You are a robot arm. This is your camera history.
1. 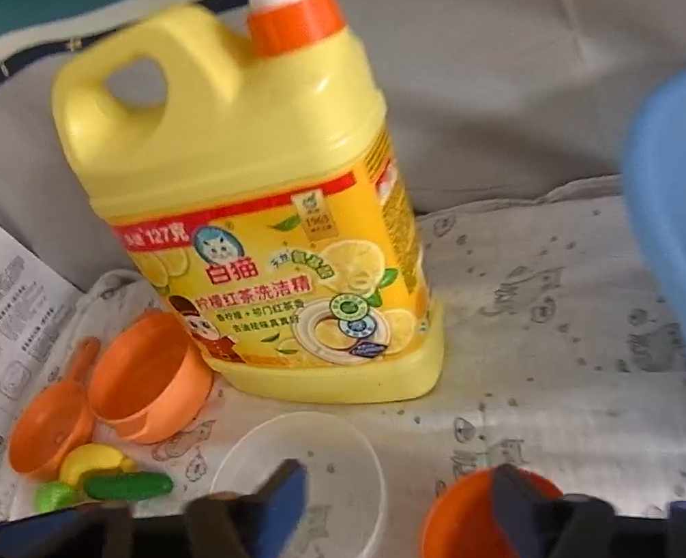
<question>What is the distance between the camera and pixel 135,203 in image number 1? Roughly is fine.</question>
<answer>213 millimeters.</answer>
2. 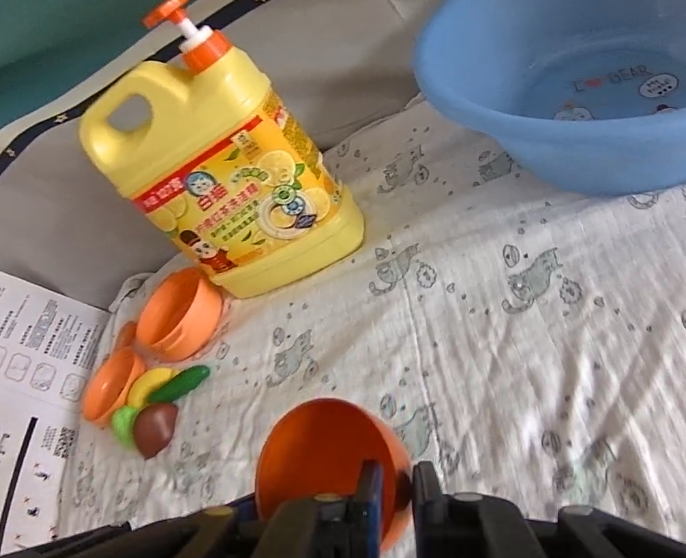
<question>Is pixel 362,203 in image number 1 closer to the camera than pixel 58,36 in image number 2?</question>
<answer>Yes.</answer>
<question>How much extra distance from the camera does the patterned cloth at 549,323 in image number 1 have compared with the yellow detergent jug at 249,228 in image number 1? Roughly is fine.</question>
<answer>69 millimeters.</answer>
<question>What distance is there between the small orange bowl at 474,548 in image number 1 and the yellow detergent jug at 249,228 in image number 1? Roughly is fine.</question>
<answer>165 millimeters.</answer>
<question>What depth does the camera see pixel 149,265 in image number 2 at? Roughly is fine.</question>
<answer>657 millimeters.</answer>
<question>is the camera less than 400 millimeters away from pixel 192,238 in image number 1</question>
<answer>Yes.</answer>
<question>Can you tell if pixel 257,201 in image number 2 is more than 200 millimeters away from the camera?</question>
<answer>Yes.</answer>
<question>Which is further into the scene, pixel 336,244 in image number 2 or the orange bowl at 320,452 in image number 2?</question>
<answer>Pixel 336,244 in image number 2.</answer>
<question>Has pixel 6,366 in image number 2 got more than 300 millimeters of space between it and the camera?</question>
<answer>Yes.</answer>
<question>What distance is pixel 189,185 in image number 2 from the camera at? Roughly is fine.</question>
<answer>373 millimeters.</answer>
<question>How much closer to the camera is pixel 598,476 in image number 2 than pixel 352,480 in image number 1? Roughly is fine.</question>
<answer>35 millimeters.</answer>
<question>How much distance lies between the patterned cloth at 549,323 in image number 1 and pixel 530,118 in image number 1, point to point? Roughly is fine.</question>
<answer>132 millimeters.</answer>
